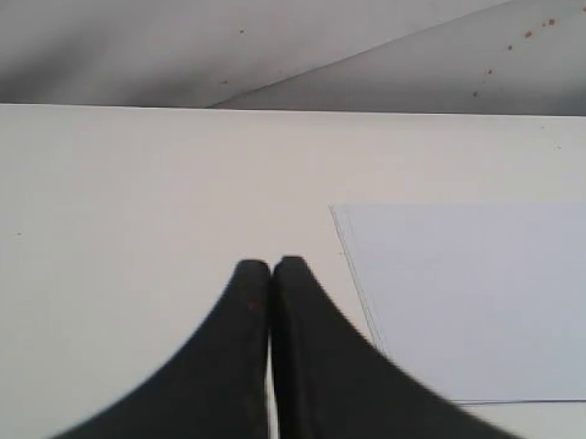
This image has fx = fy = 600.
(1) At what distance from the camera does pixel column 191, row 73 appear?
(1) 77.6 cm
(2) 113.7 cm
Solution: 1
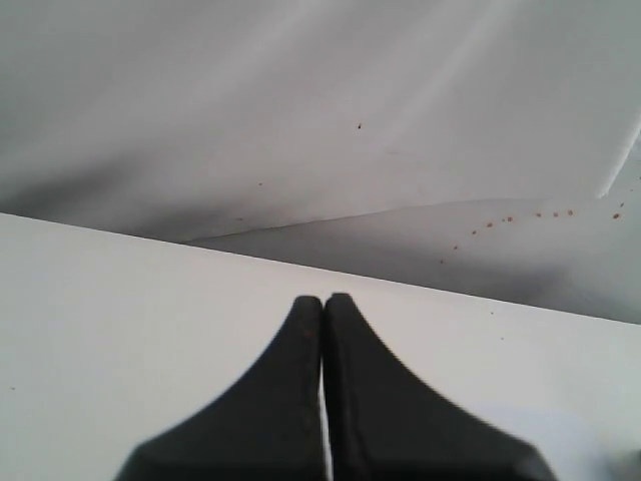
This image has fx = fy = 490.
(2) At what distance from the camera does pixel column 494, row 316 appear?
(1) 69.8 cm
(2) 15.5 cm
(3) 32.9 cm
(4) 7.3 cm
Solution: 1
